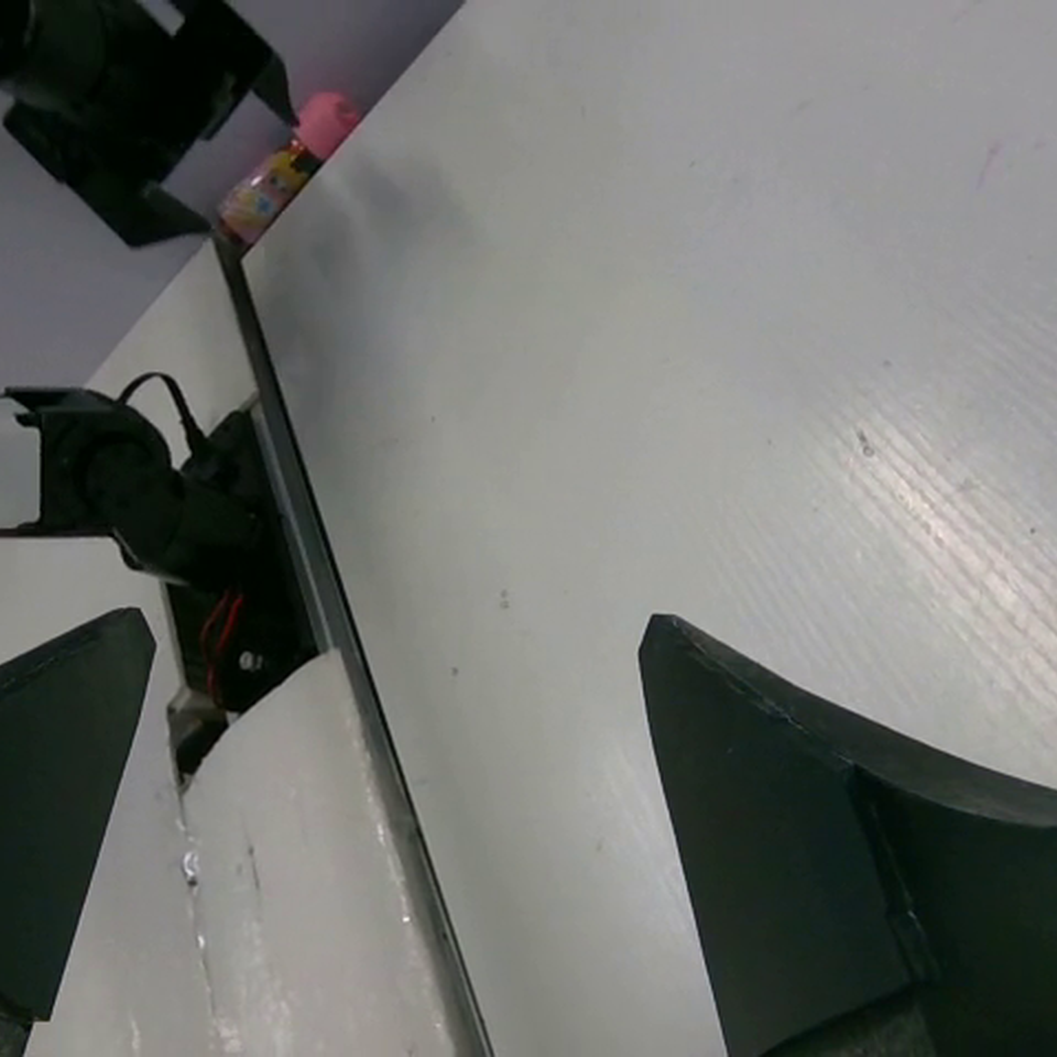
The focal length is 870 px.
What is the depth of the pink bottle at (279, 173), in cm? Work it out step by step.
Real span ≈ 12.7 cm
Edges: (231, 231), (345, 97)
Apparent span = √((345 - 231)² + (231 - 97)²) = 176 px
Depth = focal length · real span / apparent span = 870 · 12.7 / 176 = 62.8 cm
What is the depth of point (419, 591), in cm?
42.7
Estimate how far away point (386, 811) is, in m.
0.39
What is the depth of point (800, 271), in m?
0.35
